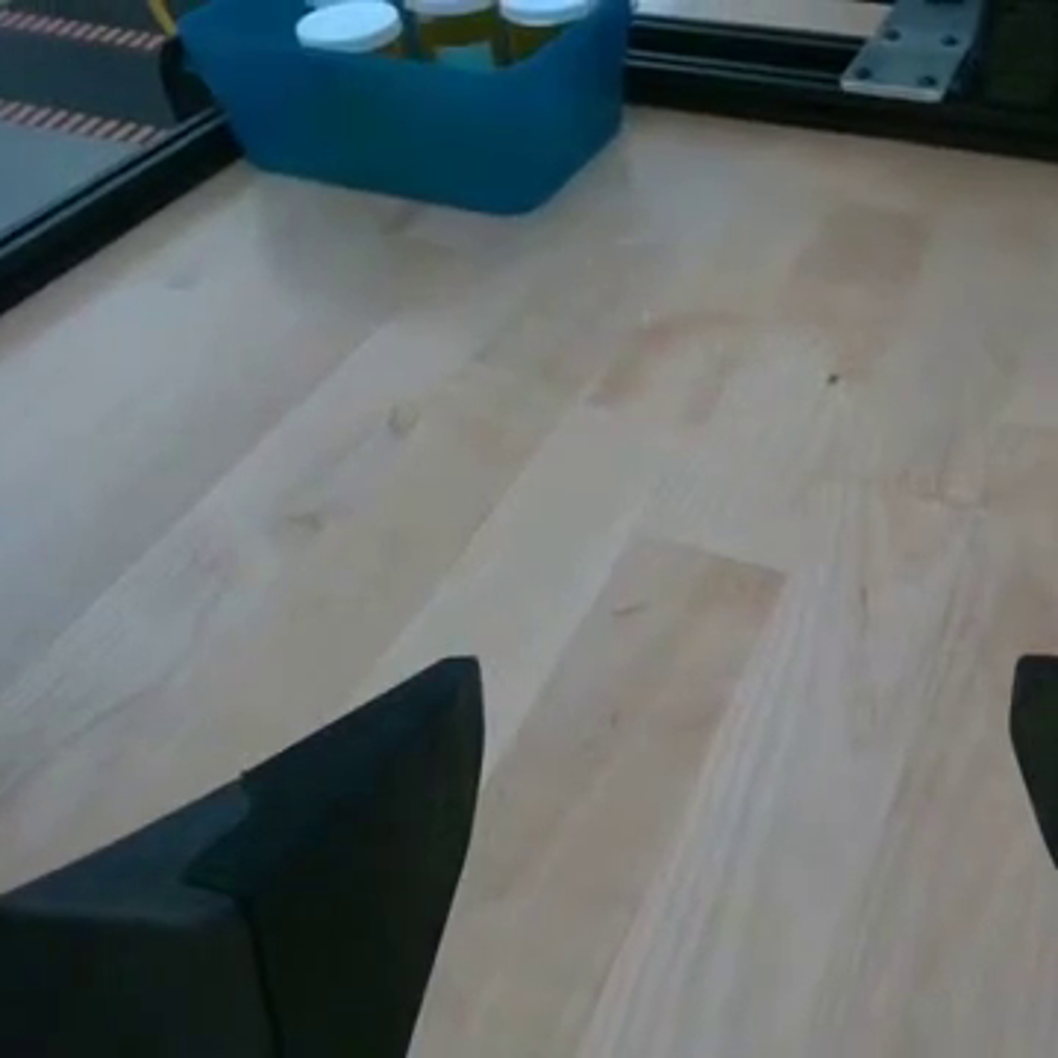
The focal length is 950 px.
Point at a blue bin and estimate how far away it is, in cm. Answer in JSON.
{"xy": [465, 136], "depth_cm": 40.4}
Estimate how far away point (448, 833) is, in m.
0.095
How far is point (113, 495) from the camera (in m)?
0.314
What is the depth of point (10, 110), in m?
2.628
